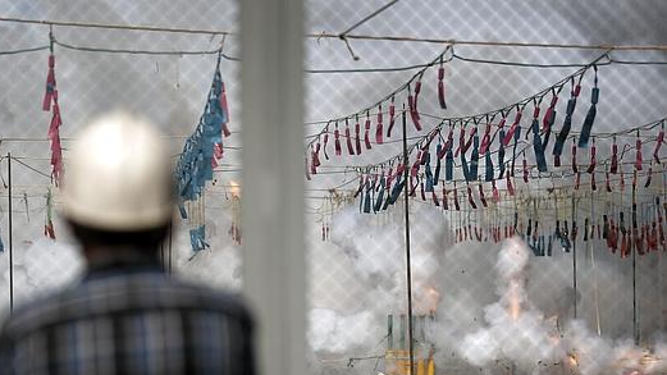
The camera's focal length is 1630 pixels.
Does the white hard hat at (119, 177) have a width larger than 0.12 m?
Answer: Yes.
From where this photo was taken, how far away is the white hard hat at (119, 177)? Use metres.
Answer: 3.181 m.
